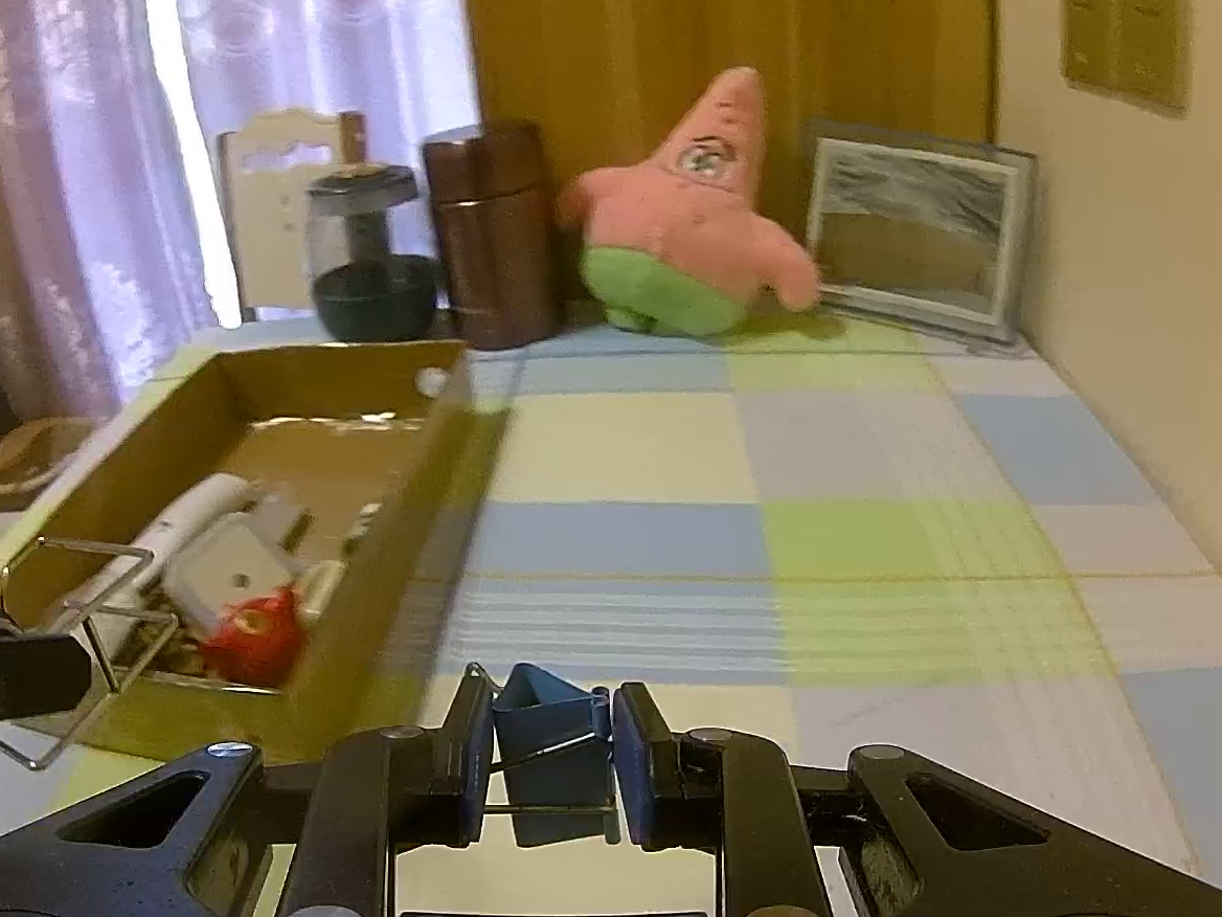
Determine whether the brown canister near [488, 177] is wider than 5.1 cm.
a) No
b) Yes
b)
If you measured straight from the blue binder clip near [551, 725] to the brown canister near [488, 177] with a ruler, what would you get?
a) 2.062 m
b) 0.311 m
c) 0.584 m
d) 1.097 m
c)
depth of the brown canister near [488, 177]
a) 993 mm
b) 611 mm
b)
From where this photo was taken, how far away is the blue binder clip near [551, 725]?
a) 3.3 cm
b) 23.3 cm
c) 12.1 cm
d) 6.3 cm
c)
